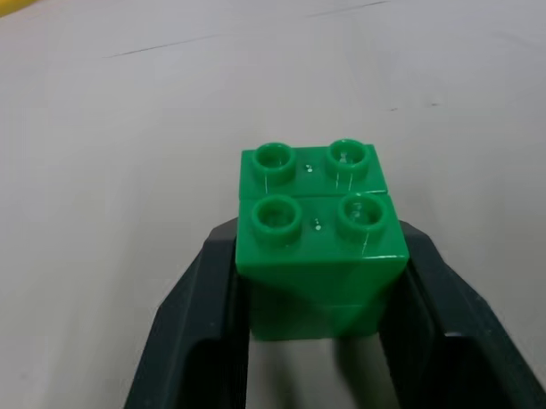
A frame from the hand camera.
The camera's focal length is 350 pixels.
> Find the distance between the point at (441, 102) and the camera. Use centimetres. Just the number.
16
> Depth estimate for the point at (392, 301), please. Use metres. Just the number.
0.08
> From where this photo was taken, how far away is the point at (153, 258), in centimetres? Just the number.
11
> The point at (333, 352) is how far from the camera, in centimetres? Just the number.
8
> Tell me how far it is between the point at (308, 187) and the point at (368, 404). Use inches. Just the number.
2
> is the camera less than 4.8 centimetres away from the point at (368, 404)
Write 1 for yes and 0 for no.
0
